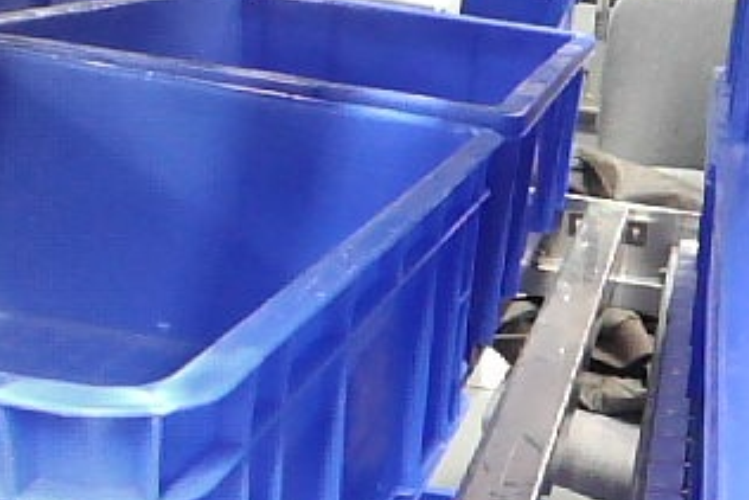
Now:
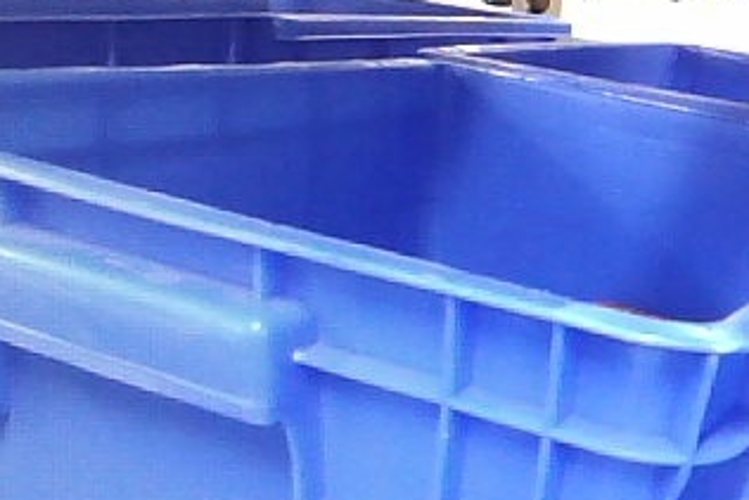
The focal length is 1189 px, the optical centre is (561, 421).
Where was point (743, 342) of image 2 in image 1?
[184, 400]
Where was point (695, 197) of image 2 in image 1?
[248, 173]
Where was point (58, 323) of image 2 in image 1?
out of view
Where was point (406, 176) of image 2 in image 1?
out of view
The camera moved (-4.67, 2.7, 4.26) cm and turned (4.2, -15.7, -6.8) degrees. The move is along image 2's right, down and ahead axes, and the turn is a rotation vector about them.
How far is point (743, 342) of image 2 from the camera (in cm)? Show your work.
Same point in image 1: (184, 400)
Lens distortion: small
Corrected for the turn = (184, 400) rotated by (-4.2, 15.7, 6.8) degrees = (521, 463)
Disparity in x = 521 - 743 = -222 px
Pixels from centre = 521 - 561 = -40 px
Depth = (focal length * move right - pixels from centre * move ahead) / disparity = (1189 * (-4.67) - (-40) * 4.26) / (-222) = (-5552.63 - (-170.4)) / (-222) = -5382.23 / (-222) = 24.2 cm
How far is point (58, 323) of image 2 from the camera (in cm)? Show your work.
Same point in image 1: out of view, so can't triangulate
Depth ~ 29.9 cm
